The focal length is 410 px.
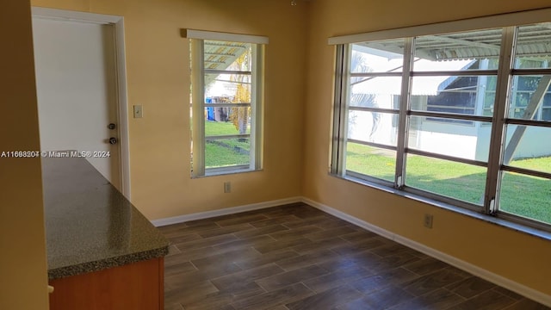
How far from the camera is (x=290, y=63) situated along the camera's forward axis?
15.8ft

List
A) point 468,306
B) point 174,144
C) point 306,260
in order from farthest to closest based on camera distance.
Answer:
point 174,144 → point 306,260 → point 468,306

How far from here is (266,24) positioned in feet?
15.0

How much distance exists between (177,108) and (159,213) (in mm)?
1094

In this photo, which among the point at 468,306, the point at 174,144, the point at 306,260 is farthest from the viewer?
the point at 174,144

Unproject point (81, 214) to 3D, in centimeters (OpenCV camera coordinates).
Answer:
(-79, 24, 167)

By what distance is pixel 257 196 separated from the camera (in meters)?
4.88

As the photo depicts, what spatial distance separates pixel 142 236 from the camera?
1.47m

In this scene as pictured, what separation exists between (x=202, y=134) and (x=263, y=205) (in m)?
1.16

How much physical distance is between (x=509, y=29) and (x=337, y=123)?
2.00 m

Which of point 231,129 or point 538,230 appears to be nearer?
point 538,230

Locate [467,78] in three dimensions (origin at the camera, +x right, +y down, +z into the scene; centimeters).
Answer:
(155, -62, 331)

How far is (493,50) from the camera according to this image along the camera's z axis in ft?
10.2

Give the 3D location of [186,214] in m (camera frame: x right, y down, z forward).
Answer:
(-0.95, 0.64, 4.38)

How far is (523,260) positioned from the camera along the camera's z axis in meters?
2.93

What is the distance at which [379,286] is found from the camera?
302 centimetres

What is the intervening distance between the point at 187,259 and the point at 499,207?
8.28 feet

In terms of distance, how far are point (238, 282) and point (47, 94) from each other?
2283 mm

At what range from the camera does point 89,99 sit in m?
3.74

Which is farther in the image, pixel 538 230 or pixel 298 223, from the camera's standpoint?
pixel 298 223

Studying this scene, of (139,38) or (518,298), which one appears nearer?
(518,298)

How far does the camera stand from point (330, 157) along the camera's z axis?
4.70 m

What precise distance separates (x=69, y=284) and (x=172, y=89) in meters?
3.06
